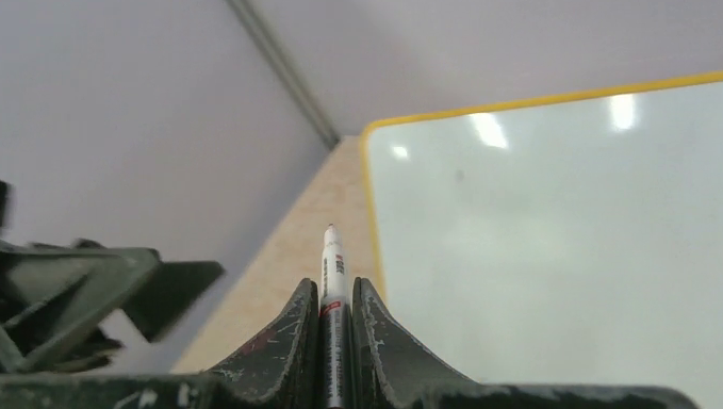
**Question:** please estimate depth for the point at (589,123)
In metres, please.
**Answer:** About 0.332 metres.

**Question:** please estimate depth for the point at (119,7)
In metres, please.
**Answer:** About 0.696 metres.

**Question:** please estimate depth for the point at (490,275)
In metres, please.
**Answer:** About 0.406 metres.

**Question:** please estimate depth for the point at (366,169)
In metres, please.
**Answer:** About 0.456 metres.

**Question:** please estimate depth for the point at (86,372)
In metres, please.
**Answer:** About 0.266 metres.

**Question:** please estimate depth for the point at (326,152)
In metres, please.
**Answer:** About 1.021 metres.

